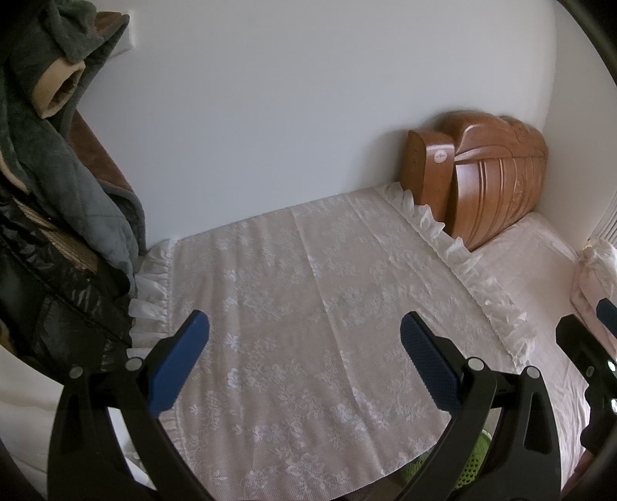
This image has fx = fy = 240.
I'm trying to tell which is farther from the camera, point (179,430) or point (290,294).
The more distant is point (290,294).

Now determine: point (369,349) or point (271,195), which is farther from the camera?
Point (271,195).

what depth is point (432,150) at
I'd say 491 mm.

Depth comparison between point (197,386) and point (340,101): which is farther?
Point (340,101) is the more distant one.

